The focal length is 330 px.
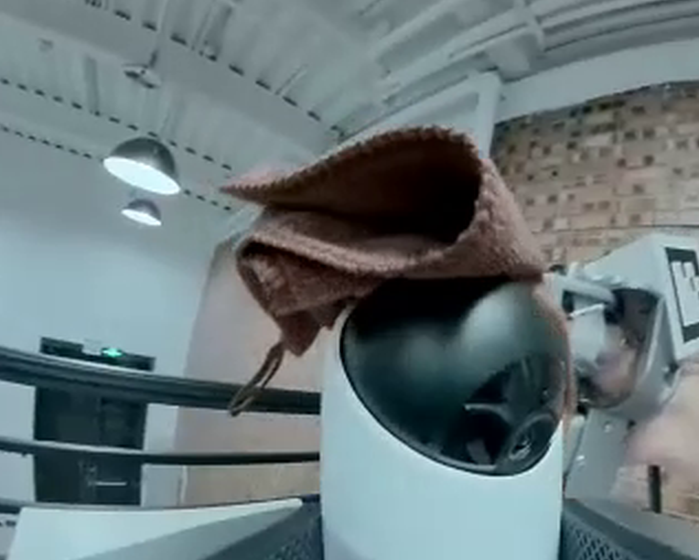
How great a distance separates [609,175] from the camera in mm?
947

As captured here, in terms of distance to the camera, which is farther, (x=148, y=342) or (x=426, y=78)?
(x=148, y=342)

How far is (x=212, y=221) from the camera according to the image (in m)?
5.864

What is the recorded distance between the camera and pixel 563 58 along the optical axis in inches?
56.43

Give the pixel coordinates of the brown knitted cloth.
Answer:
[391,219]

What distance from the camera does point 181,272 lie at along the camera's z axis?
5.609m

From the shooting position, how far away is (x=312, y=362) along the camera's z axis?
85.21 inches

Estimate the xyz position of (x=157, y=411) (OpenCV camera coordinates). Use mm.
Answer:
(-3424, 2097, 5391)

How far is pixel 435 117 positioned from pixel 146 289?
16.923 feet

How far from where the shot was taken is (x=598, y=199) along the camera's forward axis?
3.141ft

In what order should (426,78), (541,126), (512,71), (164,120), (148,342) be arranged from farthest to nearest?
1. (148,342)
2. (164,120)
3. (426,78)
4. (512,71)
5. (541,126)

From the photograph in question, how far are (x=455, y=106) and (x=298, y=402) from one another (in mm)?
1630

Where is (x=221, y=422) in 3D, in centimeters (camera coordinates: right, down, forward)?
(-142.7, 145.3, 339.3)

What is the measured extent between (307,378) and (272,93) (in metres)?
2.260

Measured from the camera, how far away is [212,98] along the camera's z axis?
2460mm

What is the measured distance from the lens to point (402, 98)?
2022 mm

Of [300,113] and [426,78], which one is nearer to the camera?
[426,78]

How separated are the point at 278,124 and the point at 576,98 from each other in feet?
7.386
